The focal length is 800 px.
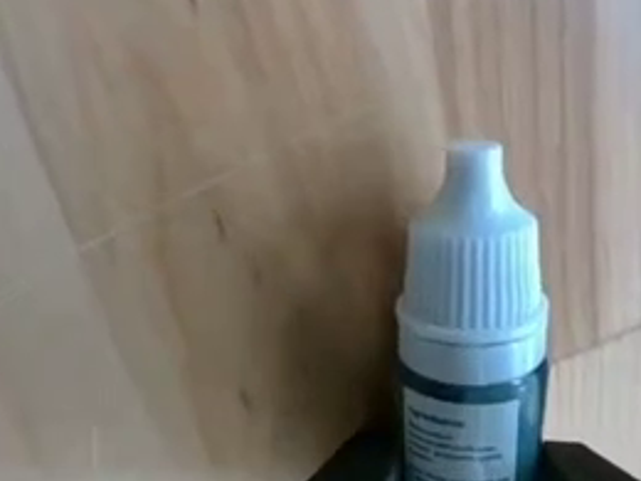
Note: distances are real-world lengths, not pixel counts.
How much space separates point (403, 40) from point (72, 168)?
0.031 m

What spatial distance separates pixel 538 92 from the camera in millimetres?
82

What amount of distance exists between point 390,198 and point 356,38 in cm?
1.5

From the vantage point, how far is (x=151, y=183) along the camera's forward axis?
0.232 feet

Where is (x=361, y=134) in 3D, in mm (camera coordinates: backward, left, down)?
(-75, -4, -10)

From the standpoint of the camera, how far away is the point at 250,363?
0.077 m

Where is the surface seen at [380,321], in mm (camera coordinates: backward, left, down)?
(-82, -6, 8)

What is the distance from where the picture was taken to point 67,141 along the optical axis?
69 millimetres

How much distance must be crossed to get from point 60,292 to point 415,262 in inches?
1.29

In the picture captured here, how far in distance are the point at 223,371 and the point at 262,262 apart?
11mm

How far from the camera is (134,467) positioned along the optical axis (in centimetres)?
7.6

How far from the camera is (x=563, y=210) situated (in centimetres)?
8.8

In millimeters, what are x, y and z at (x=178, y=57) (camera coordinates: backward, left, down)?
(-70, 11, -15)

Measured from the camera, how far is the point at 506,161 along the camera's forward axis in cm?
8.0

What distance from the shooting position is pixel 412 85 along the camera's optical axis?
0.075 m

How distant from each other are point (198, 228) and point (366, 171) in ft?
0.054

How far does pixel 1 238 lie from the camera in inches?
2.72
